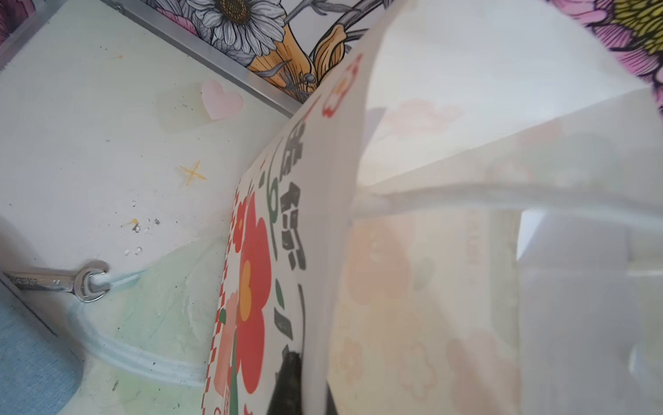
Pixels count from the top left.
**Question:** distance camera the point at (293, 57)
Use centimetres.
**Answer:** 35.9 centimetres.

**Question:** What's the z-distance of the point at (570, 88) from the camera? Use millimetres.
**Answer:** 125 millimetres.

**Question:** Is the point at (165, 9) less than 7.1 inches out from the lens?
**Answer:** No.

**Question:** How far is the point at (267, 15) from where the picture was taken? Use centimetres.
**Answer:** 32.0 centimetres.

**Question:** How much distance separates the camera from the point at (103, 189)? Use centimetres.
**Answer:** 28.0 centimetres.

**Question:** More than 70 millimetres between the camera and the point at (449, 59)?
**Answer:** Yes.

